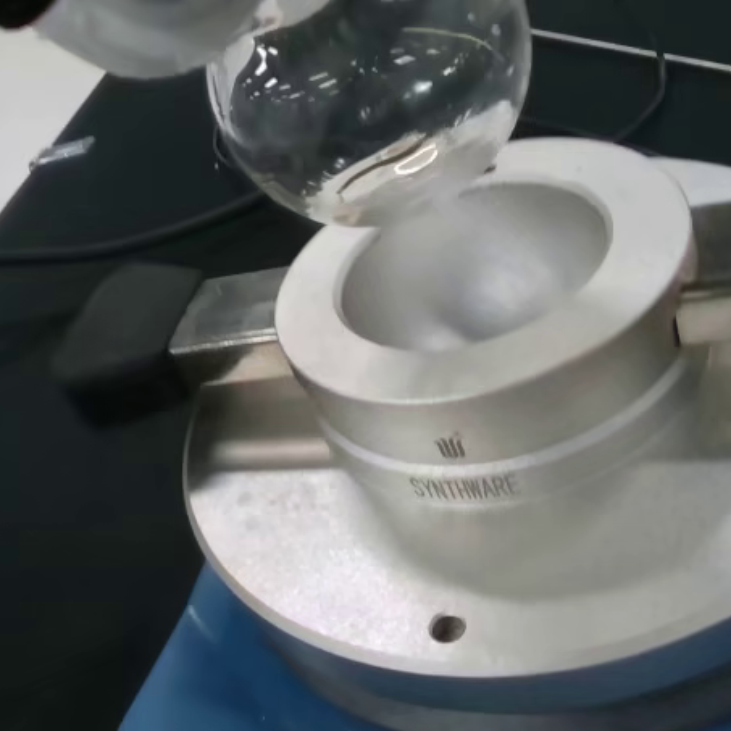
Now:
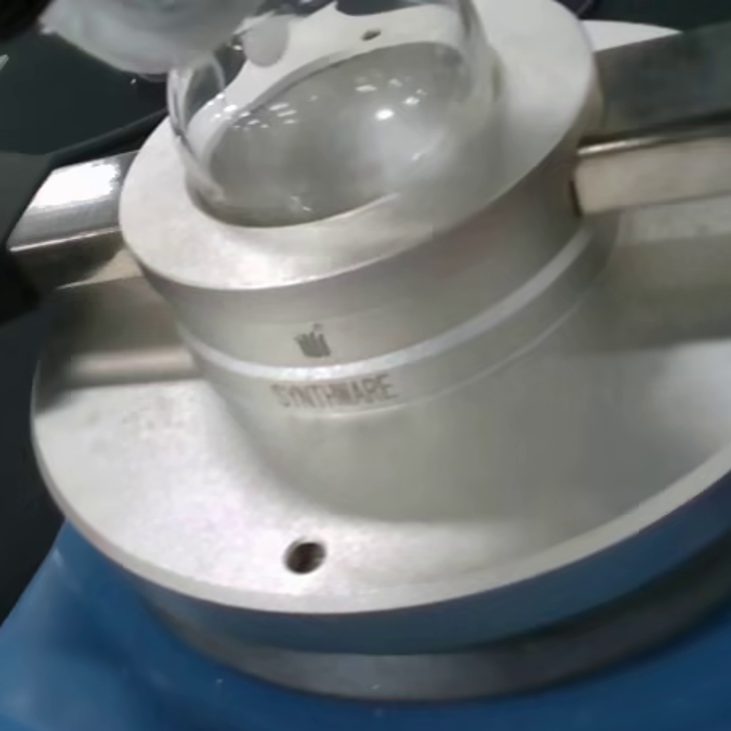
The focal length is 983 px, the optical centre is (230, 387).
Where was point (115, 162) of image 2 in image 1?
[261, 276]
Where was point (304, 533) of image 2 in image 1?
[444, 607]
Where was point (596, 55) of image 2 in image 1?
[692, 210]
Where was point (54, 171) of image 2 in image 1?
[204, 282]
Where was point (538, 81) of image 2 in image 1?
[642, 235]
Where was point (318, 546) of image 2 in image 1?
[457, 619]
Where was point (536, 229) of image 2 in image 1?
[643, 359]
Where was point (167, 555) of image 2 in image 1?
[322, 621]
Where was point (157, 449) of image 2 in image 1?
[304, 528]
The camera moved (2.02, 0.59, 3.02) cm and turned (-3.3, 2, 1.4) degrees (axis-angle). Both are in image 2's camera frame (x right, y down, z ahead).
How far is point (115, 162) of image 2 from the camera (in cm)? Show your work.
In image 1: (261, 276)
Lens distortion: small
With the camera's turn undone = (261, 276) rotated by (3.3, -2, -1.4) degrees = (223, 218)
Disparity in x = 223 - 115 = 108 px
Pixels from centre = 223 - 230 = -7 px
Depth = (focal length × move right - pixels from centre × move ahead) / disparity = (983 × 2.02 - (-7) × 3.02) / 108 = (1985.66 - (-21.14)) / 108 = 2006.8 / 108 = 18.6 cm
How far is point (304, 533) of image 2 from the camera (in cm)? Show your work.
In image 1: (444, 607)
Lens distortion: small
With the camera's turn undone = (444, 607) rotated by (3.3, -2, -1.4) degrees = (411, 542)
Disparity in x = 411 - 304 = 107 px
Pixels from centre = 411 - 230 = 181 px
Depth = (focal length × move right - pixels from centre × move ahead) / disparity = (983 × 2.02 - 181 × 3.02) / 107 = (1985.66 - 546.62) / 107 = 1439.04 / 107 = 13.4 cm
